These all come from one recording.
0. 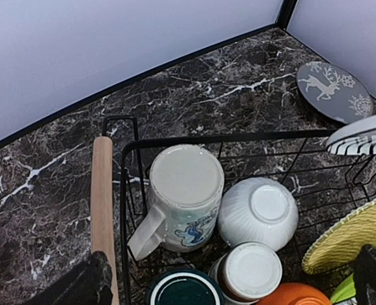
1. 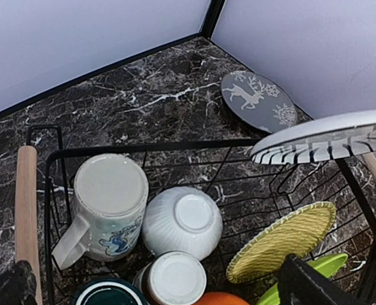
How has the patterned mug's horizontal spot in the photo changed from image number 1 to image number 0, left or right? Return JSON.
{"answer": "right"}
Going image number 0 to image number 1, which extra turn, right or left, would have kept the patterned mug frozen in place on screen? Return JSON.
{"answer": "left"}
